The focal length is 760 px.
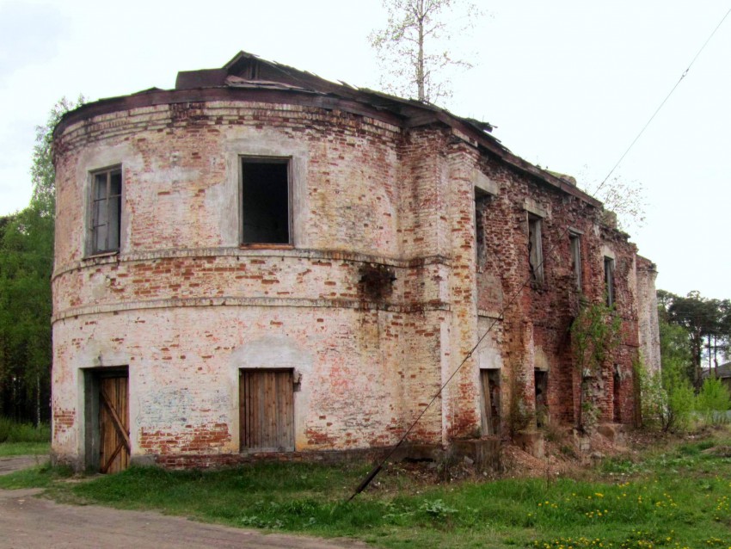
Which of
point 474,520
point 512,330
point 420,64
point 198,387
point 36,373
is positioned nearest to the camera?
point 474,520

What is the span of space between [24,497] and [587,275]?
1429cm

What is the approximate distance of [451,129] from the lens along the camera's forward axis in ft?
46.8

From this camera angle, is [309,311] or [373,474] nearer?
[373,474]

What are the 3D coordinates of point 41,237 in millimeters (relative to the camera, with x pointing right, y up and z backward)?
(-12758, 1474, -29797)

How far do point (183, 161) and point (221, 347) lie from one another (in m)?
3.21

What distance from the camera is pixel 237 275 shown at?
12.4 m

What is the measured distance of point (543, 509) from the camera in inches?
381

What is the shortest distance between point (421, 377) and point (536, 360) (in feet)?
15.8

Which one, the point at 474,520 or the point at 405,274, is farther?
the point at 405,274

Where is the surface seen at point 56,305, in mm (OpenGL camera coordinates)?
(-5701, -579, -13945)

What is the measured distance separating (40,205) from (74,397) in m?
18.9

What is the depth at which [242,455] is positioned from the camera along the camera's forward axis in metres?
12.1

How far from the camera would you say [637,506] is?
9.67 metres

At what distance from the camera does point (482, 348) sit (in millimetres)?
15000

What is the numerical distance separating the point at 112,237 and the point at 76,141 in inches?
77.4

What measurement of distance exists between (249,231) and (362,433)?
5.68 m

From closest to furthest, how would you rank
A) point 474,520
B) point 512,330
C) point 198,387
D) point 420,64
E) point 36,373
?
point 474,520 < point 198,387 < point 512,330 < point 420,64 < point 36,373

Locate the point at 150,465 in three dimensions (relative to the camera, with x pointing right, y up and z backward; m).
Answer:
(-3.41, -3.03, -11.97)

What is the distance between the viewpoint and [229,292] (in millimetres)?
12375

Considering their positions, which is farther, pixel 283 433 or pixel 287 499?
pixel 283 433

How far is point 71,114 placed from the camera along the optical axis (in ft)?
45.0

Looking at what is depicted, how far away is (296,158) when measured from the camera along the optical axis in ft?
42.7
